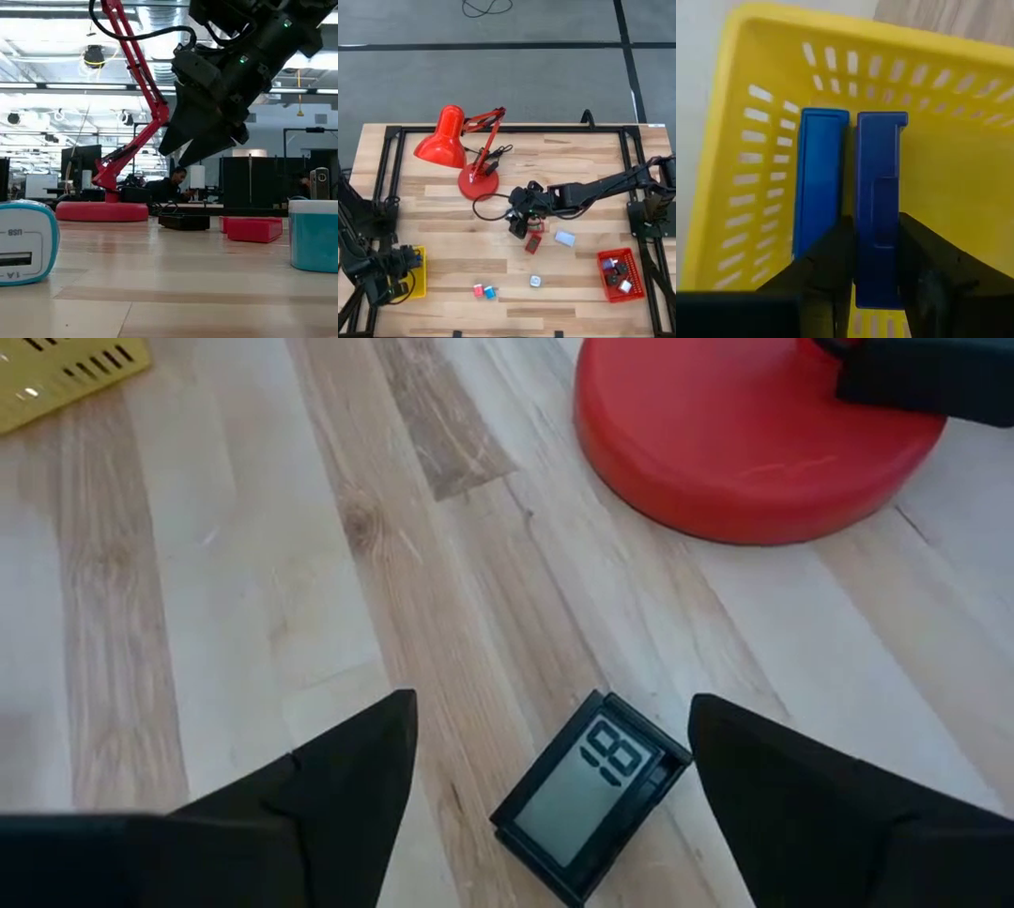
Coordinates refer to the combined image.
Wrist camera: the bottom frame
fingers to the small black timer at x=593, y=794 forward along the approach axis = 4 cm
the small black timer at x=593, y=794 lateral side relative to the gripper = right
